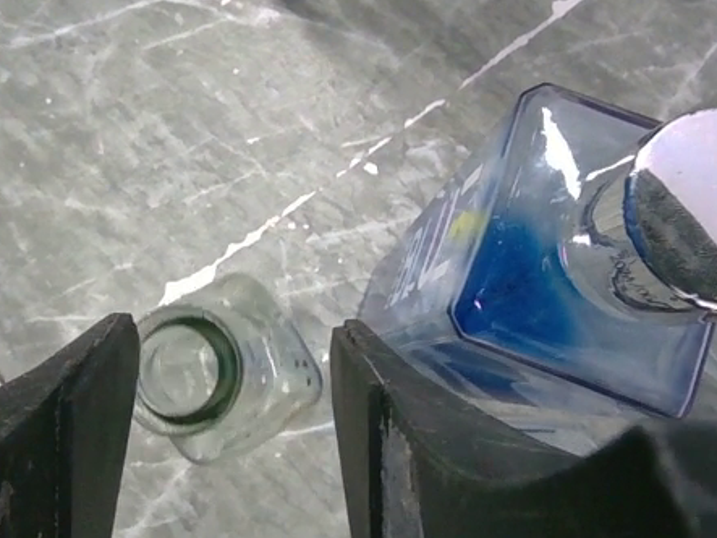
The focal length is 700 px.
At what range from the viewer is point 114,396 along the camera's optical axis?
4.79 inches

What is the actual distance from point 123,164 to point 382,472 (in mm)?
375

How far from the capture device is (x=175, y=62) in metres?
0.434

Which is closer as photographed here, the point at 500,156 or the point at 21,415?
the point at 21,415

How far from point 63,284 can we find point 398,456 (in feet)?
1.230

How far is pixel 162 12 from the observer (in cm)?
43.8

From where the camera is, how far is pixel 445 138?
44.3 cm

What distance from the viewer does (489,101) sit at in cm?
44.9

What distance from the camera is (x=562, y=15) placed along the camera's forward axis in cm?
46.2

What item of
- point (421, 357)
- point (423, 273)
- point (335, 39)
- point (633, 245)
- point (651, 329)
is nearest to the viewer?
point (633, 245)

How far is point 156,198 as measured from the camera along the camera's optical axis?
420 millimetres

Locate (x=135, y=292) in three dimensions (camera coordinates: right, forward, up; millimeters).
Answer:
(-135, 411, -14)

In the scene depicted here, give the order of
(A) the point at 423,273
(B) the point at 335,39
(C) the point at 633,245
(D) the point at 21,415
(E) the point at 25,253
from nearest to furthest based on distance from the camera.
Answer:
(D) the point at 21,415, (C) the point at 633,245, (A) the point at 423,273, (E) the point at 25,253, (B) the point at 335,39

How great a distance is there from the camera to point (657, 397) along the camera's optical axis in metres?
0.151

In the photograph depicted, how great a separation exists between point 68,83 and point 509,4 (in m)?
0.287

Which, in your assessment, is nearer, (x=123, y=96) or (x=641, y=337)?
(x=641, y=337)

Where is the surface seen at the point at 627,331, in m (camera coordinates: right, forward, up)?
(0.052, 0.147, -0.012)

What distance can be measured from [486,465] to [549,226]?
8.4cm

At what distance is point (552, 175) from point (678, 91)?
359 mm

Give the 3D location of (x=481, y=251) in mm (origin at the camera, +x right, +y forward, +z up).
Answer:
(25, 153, 4)

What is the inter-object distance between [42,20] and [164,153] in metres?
0.124

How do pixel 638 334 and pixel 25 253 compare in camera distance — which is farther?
pixel 25 253

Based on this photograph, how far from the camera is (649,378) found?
5.87 inches
